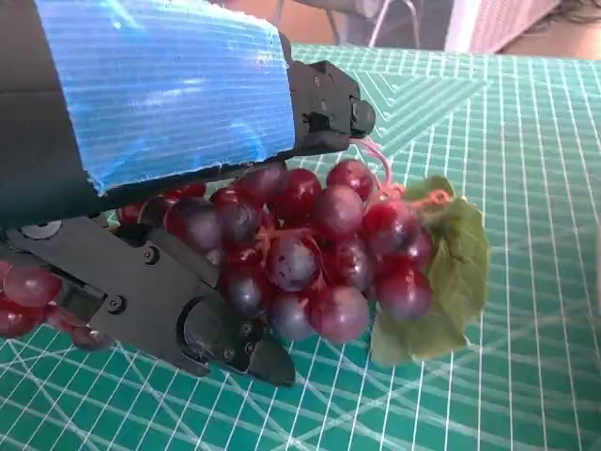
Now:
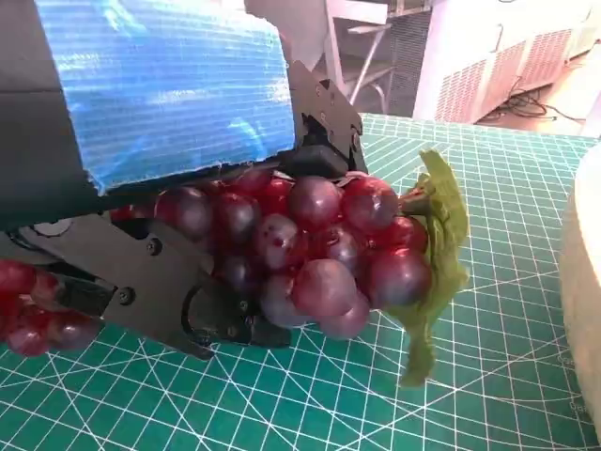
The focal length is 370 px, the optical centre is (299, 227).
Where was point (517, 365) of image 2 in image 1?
[545, 322]
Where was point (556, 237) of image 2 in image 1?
[598, 187]
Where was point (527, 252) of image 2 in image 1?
[565, 203]
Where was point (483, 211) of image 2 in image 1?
[520, 160]
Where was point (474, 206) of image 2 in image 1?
[511, 154]
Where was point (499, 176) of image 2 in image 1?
[541, 117]
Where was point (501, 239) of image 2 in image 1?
[538, 189]
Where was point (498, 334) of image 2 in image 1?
[527, 293]
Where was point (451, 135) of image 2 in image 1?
[489, 71]
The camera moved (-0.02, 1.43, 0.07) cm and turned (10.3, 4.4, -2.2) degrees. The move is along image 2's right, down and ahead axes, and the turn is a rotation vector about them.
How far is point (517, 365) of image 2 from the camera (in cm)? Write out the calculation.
Same point in image 1: (545, 322)
Lens distortion: small
With the camera's turn undone = (545, 322) rotated by (-10.3, -4.4, 2.2) degrees = (515, 400)
Parallax in y = 400 - 365 = 35 px
Pixels from centre = 400 - 227 = 173 px
Depth = (focal length * move down - pixels from centre * move ahead) / parallax = (370 * 1.43 - 173 * 0.07) / 35 = (529.1 - 12.11) / 35 = 516.99 / 35 = 14.8 cm
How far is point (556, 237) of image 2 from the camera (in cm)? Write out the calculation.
Same point in image 1: (598, 187)
Lens distortion: small
With the camera's turn undone = (598, 187) rotated by (-10.3, -4.4, 2.2) degrees = (554, 264)
Parallax in y = 264 - 237 = 27 px
Pixels from centre = 264 - 227 = 37 px
Depth = (focal length * move down - pixels from centre * move ahead) / parallax = (370 * 1.43 - 37 * 0.07) / 27 = (529.1 - 2.59) / 27 = 526.51 / 27 = 19.5 cm
